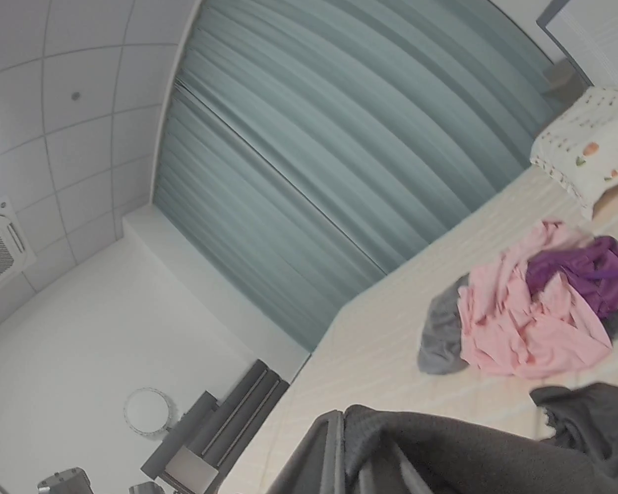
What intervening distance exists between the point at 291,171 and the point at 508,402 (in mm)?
1873

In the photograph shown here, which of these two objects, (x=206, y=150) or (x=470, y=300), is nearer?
(x=470, y=300)

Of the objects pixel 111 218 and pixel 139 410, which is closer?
pixel 139 410

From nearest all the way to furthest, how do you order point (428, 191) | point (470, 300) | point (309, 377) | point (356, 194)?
point (470, 300)
point (309, 377)
point (428, 191)
point (356, 194)

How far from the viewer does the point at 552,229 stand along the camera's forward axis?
15.15 inches

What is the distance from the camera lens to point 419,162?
143.1 cm

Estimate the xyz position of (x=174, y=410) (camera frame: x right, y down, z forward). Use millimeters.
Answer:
(-1478, 1656, 2241)

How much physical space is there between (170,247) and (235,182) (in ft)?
4.43

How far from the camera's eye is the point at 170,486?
1.70m

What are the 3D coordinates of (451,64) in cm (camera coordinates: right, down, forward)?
(71.7, -100.4, 110.7)

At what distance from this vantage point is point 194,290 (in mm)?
2803

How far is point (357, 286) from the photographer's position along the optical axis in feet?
6.87

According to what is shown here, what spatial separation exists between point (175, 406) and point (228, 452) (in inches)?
29.97

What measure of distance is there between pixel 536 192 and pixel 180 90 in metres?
2.73

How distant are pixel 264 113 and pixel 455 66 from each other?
1.28 metres

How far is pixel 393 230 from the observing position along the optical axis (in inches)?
67.44

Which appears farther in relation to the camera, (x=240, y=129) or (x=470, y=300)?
(x=240, y=129)

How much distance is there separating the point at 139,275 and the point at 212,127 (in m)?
2.02

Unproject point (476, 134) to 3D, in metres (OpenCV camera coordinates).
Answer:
(0.895, -0.650, 1.195)

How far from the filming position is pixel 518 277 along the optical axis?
39.4 cm

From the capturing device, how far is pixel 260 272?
8.789 feet

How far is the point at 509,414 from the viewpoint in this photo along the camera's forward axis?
26.6cm

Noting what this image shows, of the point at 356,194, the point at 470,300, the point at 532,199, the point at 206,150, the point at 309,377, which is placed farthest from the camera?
the point at 206,150
